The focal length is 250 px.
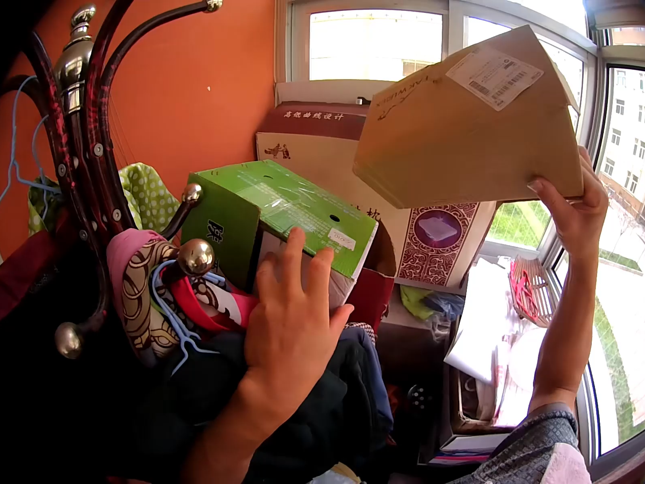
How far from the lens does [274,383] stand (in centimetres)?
19.6

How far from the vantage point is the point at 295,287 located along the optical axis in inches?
9.33

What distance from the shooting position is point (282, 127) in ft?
2.019

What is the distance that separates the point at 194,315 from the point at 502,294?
2.568ft

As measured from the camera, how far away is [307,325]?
0.222m

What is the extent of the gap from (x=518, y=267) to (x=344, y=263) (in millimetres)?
673

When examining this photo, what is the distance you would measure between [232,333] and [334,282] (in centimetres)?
13.0

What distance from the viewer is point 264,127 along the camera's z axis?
0.637 metres

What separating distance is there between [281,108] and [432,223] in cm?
55.1

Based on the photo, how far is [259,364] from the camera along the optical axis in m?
0.207

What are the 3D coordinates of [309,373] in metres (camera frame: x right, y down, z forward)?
(-0.015, 0.124, 0.212)

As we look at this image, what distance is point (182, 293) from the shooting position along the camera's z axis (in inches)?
7.84

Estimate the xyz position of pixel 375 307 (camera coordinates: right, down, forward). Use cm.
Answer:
(11.7, 14.5, 53.0)

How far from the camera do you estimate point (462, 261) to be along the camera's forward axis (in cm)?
65.0

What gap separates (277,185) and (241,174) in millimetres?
60

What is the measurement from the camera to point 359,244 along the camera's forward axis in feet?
1.119

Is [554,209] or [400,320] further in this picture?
[400,320]

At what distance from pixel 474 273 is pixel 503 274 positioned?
0.405 feet

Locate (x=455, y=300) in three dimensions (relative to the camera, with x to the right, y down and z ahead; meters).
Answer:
(0.499, 0.224, 0.822)
